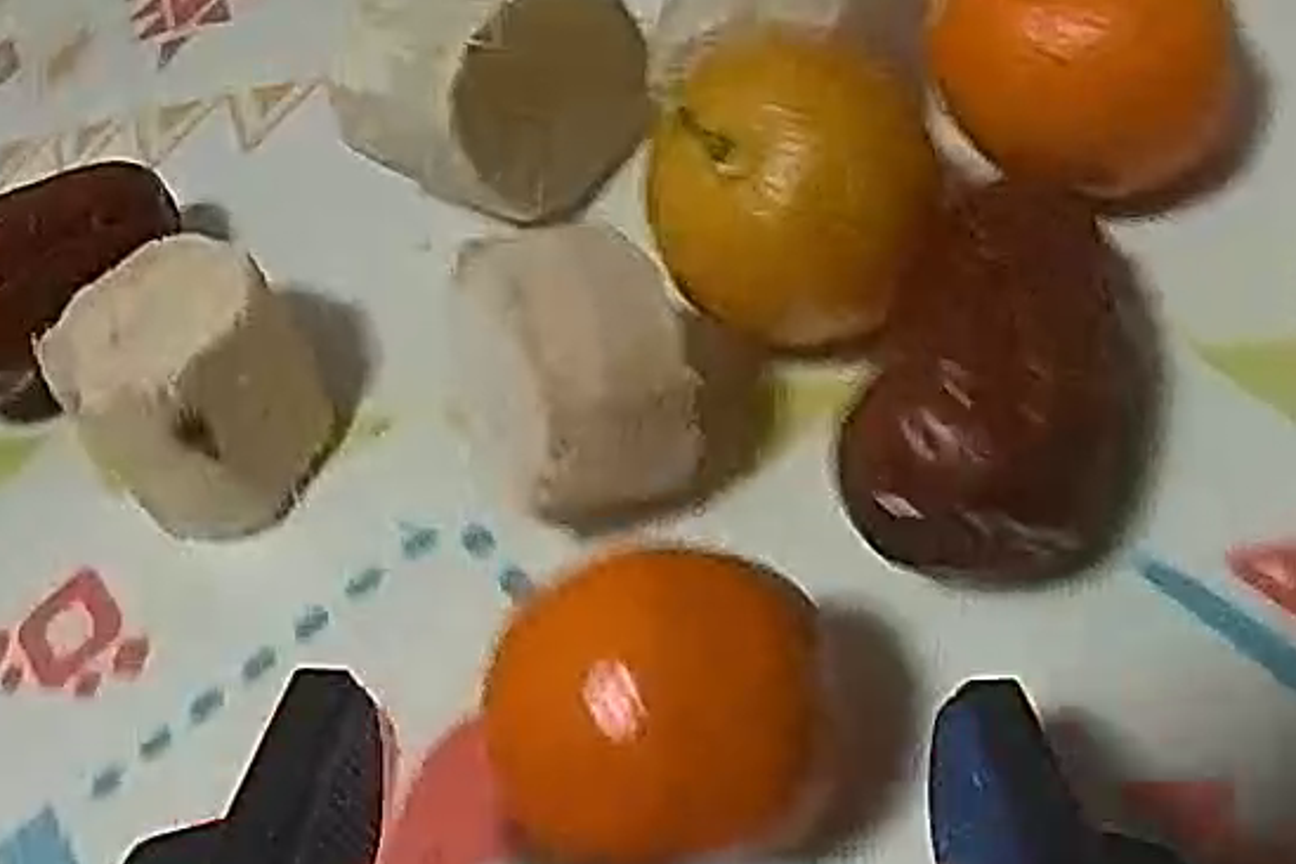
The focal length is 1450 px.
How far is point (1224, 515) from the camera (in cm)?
13.6
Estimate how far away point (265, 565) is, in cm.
17.4
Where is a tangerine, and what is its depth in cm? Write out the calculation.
Pixel: (652, 702)
Edge pixels: (480, 737), (828, 687)
Size in pixels = √((828 − 480)² + (737 − 687)²) = 352 px
Actual size ≈ 2.9 cm
Distance = focal length × actual size ÷ size in pixels = 1450 × 2.9 ÷ 352 = 11.9 cm
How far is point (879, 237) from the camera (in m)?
0.147
